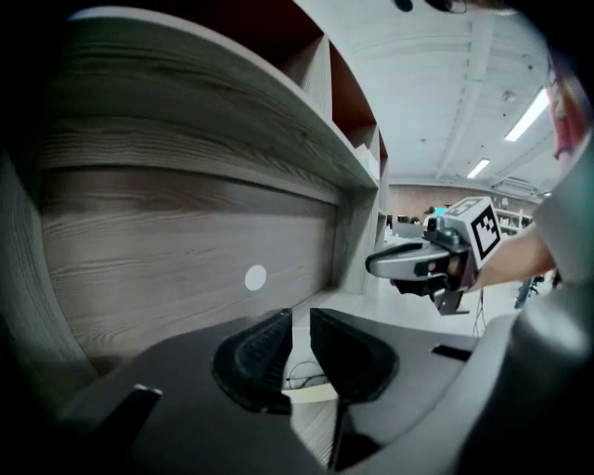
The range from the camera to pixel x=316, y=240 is 394 mm.
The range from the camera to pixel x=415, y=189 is 3482 mm.
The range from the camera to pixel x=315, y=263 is 405 mm.
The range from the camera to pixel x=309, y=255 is 380 mm.
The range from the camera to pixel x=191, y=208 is 157 mm.
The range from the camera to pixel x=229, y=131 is 141 mm.
